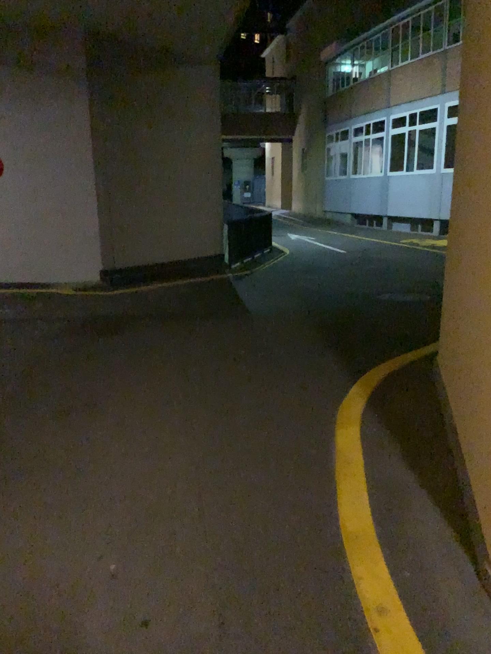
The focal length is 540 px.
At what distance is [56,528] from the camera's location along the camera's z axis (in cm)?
243

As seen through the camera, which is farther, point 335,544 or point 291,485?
point 291,485

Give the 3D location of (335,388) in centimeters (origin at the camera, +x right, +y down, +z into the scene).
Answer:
(69, 52, 411)

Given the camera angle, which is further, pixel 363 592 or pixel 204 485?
pixel 204 485

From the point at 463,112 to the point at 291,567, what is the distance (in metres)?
2.73

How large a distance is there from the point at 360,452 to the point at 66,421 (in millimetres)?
1890

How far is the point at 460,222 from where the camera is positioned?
3475mm

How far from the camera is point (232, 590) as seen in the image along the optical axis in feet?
6.78

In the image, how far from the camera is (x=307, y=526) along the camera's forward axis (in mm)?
2443

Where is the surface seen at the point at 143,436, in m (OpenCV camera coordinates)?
(-0.62, 0.72, 3.33)

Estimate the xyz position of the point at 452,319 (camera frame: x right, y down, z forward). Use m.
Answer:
(1.37, 0.00, 3.57)

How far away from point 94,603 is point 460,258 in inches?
111

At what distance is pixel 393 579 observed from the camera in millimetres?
2102

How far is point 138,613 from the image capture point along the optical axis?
6.44 ft

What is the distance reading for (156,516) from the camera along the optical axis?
2.53 meters

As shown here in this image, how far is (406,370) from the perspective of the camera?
449 centimetres

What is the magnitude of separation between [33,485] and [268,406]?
1.63 meters

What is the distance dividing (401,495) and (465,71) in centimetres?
242

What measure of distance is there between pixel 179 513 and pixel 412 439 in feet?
4.89

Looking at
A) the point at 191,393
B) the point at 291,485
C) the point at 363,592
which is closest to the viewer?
the point at 363,592

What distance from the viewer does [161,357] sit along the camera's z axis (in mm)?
4871

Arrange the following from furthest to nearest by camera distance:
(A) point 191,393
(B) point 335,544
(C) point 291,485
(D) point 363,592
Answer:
(A) point 191,393, (C) point 291,485, (B) point 335,544, (D) point 363,592

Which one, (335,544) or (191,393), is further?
(191,393)
